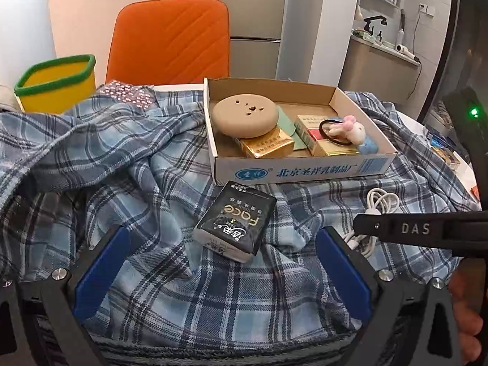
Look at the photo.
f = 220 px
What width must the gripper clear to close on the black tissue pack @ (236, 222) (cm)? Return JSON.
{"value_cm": 4.8}

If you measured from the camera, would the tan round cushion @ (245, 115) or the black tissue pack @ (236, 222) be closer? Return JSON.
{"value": "black tissue pack"}

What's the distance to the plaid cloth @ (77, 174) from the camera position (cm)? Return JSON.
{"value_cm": 14.6}

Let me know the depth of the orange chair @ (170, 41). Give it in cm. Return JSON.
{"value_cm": 53.5}

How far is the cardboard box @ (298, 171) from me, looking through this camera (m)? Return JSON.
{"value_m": 0.217}

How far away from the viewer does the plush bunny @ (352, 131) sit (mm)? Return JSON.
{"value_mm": 236}

